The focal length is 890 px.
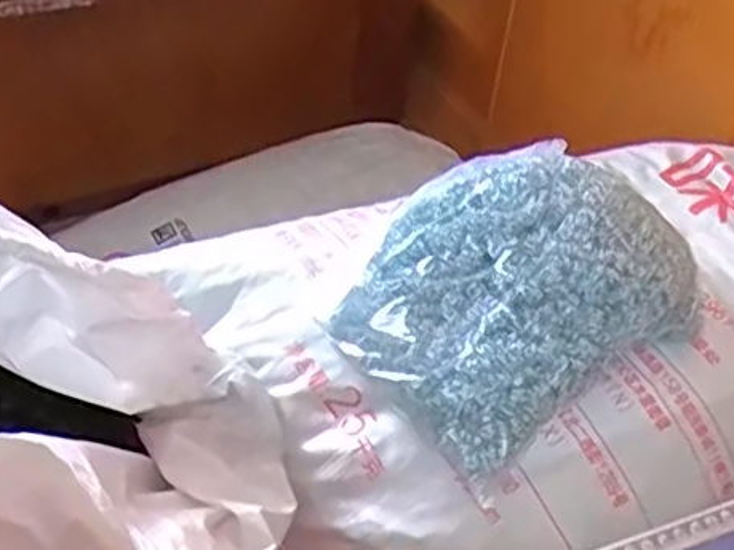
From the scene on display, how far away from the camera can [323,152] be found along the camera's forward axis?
1.036 m

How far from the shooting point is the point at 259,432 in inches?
22.29

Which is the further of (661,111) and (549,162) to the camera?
(661,111)

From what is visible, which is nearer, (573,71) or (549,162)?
(549,162)

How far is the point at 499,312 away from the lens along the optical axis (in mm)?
544

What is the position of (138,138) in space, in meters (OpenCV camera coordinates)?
(-0.270, -0.162, 1.052)

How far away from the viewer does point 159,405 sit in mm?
573

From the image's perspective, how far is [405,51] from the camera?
122.1 cm

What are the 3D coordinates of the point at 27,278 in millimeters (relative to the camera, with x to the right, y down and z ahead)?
(-222, 3, 582)

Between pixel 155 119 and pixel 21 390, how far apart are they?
466 millimetres

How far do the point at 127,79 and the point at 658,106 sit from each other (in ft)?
1.890

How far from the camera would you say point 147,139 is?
3.503 feet

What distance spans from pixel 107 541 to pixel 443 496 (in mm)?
201

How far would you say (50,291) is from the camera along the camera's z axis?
1.878 ft

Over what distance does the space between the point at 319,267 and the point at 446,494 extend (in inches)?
7.14

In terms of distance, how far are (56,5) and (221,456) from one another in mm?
569

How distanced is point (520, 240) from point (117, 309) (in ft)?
0.858

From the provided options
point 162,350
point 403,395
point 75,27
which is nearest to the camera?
point 403,395

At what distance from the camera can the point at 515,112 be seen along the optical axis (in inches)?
46.74

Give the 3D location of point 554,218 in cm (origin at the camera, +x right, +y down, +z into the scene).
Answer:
(12.1, -3.7, 58.2)

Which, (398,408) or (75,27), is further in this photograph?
(75,27)

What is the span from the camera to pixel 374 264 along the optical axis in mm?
579

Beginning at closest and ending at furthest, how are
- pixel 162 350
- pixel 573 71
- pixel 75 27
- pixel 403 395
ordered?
pixel 403 395 < pixel 162 350 < pixel 75 27 < pixel 573 71
